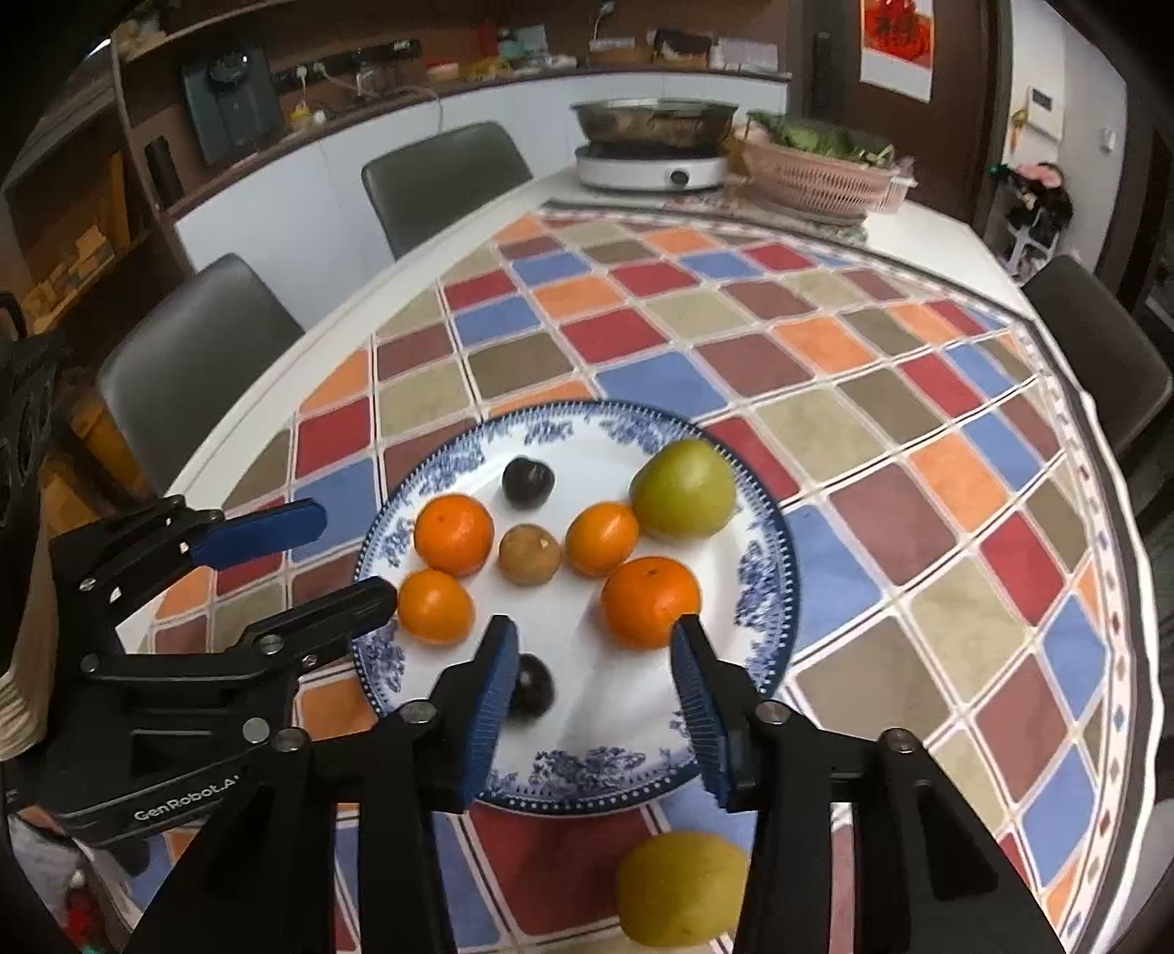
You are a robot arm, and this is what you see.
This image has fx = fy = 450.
Give your best guess for how wide the small brown fruit at (529, 555) is. Give it in cm. A rough figure will do. Format: JSON
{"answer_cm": 3}

Is the blue-and-white plate at (770, 572) nearer to the camera than the yellow fruit at (683, 889), or the other way round? Format: JSON
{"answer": "yellow fruit"}

